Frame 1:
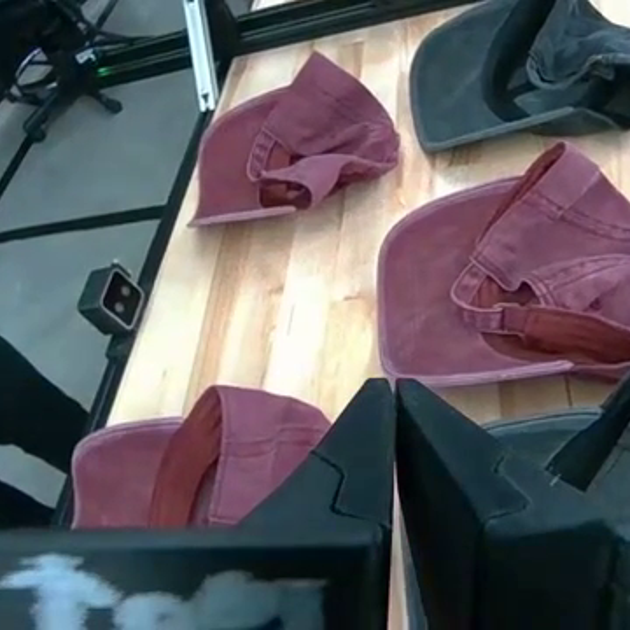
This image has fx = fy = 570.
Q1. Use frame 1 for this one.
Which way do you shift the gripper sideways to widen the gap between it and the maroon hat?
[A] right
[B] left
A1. B

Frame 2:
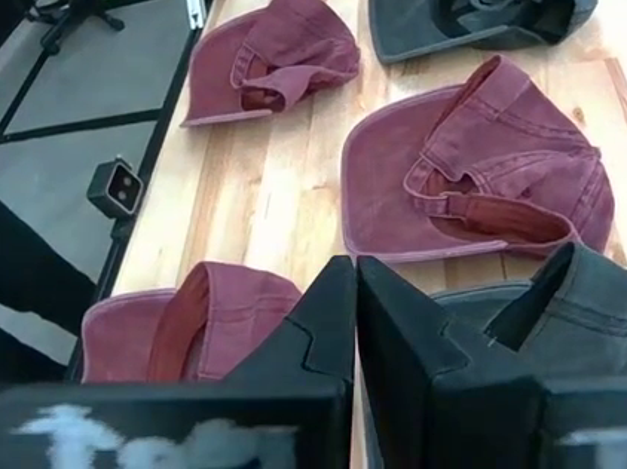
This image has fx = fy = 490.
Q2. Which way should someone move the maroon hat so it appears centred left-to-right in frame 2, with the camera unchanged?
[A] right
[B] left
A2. B

